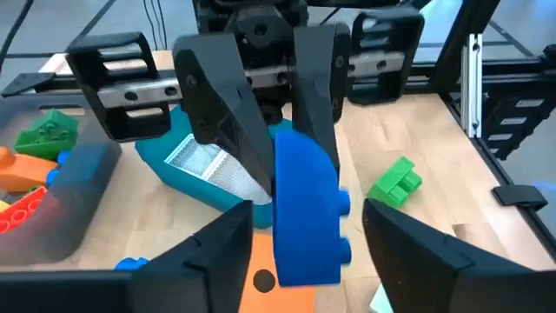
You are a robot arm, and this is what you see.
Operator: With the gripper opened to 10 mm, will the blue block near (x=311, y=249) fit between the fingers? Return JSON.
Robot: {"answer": false}
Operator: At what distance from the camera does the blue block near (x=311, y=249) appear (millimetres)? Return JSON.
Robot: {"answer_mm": 84}
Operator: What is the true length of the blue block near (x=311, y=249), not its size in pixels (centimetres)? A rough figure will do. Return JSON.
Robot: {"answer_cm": 4}
